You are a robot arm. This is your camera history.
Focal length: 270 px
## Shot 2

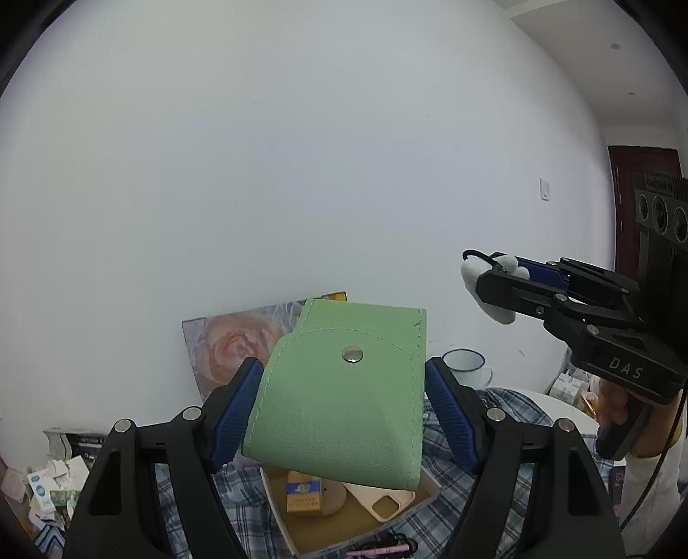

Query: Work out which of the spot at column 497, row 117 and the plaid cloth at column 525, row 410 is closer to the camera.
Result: Of the spot at column 497, row 117 and the plaid cloth at column 525, row 410, the camera is closer to the plaid cloth at column 525, row 410.
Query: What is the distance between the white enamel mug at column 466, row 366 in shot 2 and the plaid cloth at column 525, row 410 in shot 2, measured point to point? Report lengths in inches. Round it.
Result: The plaid cloth at column 525, row 410 in shot 2 lies at a distance from the white enamel mug at column 466, row 366 in shot 2 of about 7 inches.
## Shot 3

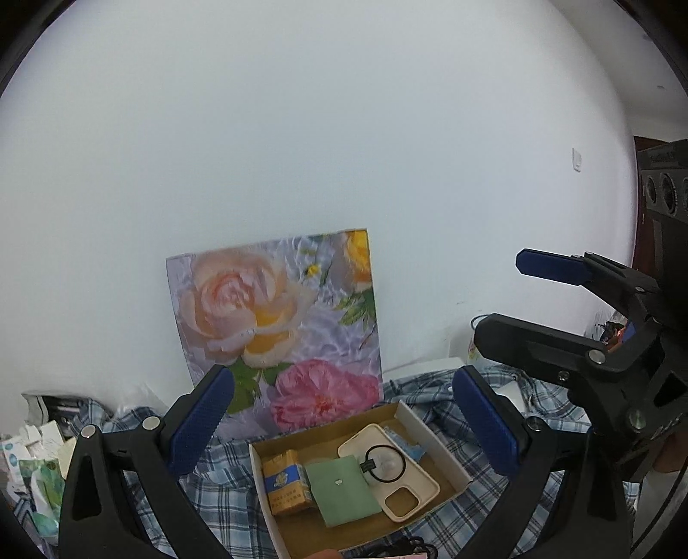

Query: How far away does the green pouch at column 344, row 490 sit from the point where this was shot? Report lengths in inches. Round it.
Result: Relative to the camera, the green pouch at column 344, row 490 sits at a depth of 10 inches.
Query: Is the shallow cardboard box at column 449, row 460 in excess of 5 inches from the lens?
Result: Yep
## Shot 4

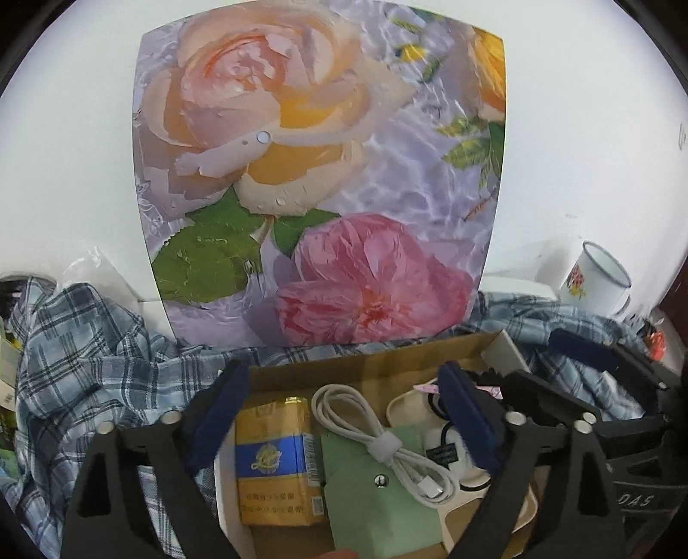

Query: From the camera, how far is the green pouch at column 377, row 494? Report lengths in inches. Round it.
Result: Looking through the camera, the green pouch at column 377, row 494 is about 5 inches away.
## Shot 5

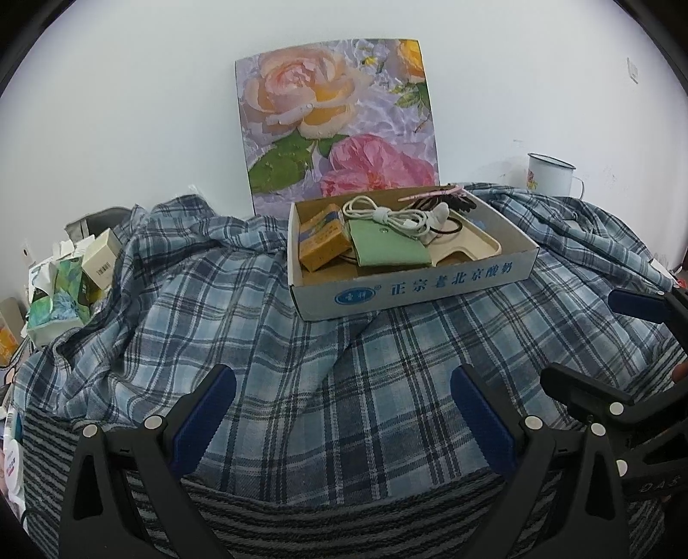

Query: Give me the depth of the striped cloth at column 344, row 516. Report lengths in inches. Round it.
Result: The striped cloth at column 344, row 516 has a depth from the camera of 4 inches.
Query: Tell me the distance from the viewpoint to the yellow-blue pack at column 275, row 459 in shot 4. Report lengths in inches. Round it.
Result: The estimated depth of the yellow-blue pack at column 275, row 459 in shot 4 from the camera is 5 inches.
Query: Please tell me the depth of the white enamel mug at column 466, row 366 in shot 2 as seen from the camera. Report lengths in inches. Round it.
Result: Measured from the camera, the white enamel mug at column 466, row 366 in shot 2 is 22 inches away.
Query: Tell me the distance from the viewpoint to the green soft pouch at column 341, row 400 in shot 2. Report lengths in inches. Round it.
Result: The estimated depth of the green soft pouch at column 341, row 400 in shot 2 from the camera is 4 inches.
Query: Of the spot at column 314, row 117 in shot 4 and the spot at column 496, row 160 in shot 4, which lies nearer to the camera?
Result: In the comparison between the spot at column 314, row 117 in shot 4 and the spot at column 496, row 160 in shot 4, the closer to the camera is the spot at column 314, row 117 in shot 4.
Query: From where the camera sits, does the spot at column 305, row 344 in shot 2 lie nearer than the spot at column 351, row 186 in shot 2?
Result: Yep
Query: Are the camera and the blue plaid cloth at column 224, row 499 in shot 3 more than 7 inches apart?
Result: Yep
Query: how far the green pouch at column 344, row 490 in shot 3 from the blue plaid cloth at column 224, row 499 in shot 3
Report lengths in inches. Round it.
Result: The distance of the green pouch at column 344, row 490 in shot 3 from the blue plaid cloth at column 224, row 499 in shot 3 is about 6 inches.
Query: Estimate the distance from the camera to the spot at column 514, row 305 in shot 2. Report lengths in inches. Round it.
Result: Along the camera's viewing axis, the spot at column 514, row 305 in shot 2 is 5 inches out.
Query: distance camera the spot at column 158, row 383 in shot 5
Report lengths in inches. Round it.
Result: The distance between the camera and the spot at column 158, row 383 in shot 5 comes out to 7 inches.
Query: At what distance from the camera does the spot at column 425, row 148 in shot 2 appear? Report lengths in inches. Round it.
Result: Seen from the camera, the spot at column 425, row 148 in shot 2 lies at a depth of 21 inches.
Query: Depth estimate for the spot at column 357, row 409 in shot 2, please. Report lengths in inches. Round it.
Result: The range from the camera to the spot at column 357, row 409 in shot 2 is 4 inches.
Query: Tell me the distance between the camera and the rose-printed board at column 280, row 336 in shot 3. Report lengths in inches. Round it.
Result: The camera is separated from the rose-printed board at column 280, row 336 in shot 3 by 14 inches.
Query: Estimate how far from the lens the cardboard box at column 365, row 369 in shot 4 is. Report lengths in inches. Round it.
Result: From where the picture was taken, the cardboard box at column 365, row 369 in shot 4 is about 8 inches away.
